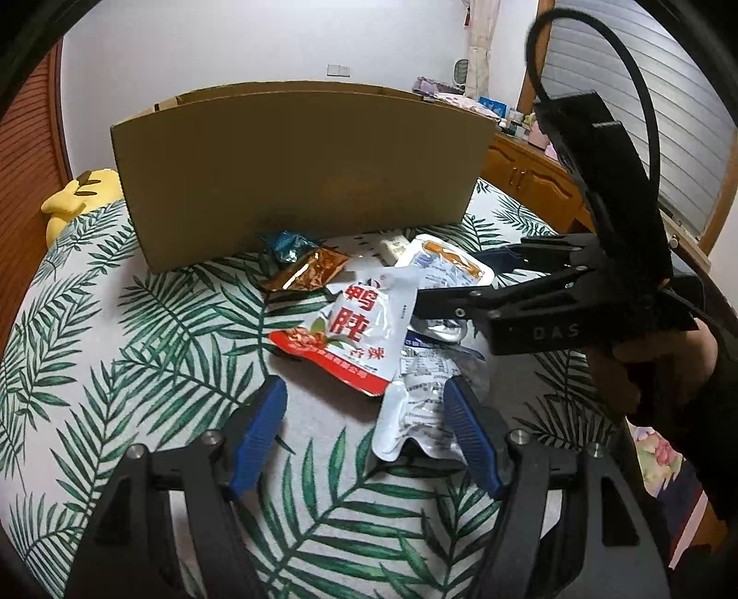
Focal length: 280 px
* **distance camera to pixel (232, 250):** 19 cm
* **pixel (515, 84) z-depth:** 127 cm
* **pixel (229, 220) distance from pixel (507, 217):** 33 cm
* **lens-to-pixel (441, 454) distance:** 11 cm
* **3D distance between pixel (476, 268) and pixel (515, 84):** 204 cm
* **nearer the camera, pixel (229, 220) or pixel (454, 502):** pixel (454, 502)
* **depth reading for pixel (476, 268):** 20 cm
* **pixel (507, 217) camera distance:** 33 cm
